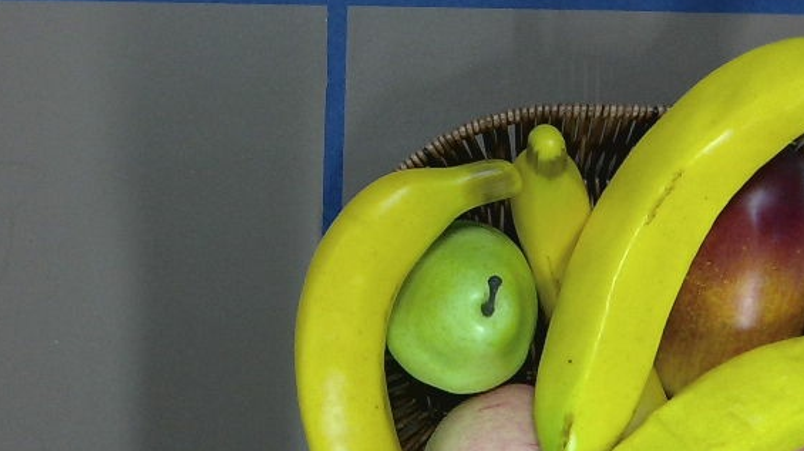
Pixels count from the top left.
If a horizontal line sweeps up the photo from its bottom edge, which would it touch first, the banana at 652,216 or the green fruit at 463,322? The green fruit
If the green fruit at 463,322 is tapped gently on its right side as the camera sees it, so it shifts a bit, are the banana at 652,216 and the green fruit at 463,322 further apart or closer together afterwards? Further apart
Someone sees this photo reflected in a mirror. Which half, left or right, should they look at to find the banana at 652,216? Left
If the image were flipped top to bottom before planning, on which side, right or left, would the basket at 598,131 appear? Right
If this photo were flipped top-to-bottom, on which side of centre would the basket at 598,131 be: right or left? Right
